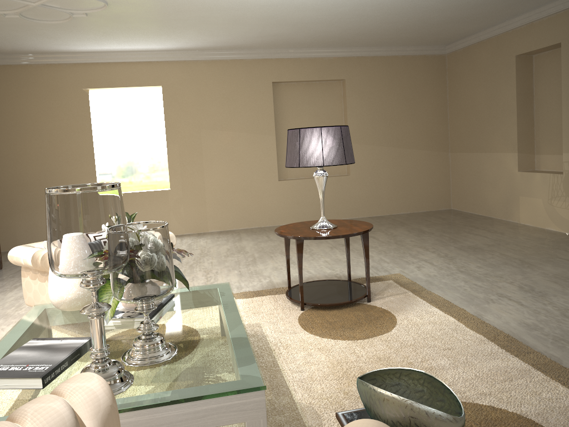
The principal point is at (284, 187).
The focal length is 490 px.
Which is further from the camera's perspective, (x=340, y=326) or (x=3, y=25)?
(x=3, y=25)

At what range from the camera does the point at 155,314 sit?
7.37 ft

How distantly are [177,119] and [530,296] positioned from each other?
4642mm

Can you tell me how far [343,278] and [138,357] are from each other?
2.32 meters

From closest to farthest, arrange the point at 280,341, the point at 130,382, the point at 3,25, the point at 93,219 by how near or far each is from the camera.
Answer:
the point at 93,219, the point at 130,382, the point at 280,341, the point at 3,25

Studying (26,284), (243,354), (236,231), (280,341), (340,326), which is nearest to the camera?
(280,341)

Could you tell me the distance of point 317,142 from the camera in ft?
10.2

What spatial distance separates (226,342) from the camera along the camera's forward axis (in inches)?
241

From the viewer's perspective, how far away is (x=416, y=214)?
6.91m

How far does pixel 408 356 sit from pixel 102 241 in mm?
1612

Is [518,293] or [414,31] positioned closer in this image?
[518,293]

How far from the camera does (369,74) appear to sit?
6863 millimetres

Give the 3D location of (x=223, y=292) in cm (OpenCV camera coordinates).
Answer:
(-77, 133, 621)

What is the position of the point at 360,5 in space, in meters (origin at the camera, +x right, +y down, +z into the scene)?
(0.72, -1.73, 4.69)

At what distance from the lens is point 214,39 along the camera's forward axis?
578 cm

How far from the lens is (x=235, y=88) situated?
6.50 metres

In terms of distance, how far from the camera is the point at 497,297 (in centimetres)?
325

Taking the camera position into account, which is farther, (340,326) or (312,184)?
(312,184)

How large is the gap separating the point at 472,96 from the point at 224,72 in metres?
3.29

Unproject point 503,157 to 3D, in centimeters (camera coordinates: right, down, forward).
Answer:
(267, -36, 600)

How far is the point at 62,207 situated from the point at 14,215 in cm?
529

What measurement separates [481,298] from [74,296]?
2.48 metres

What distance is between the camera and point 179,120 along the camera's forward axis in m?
6.39
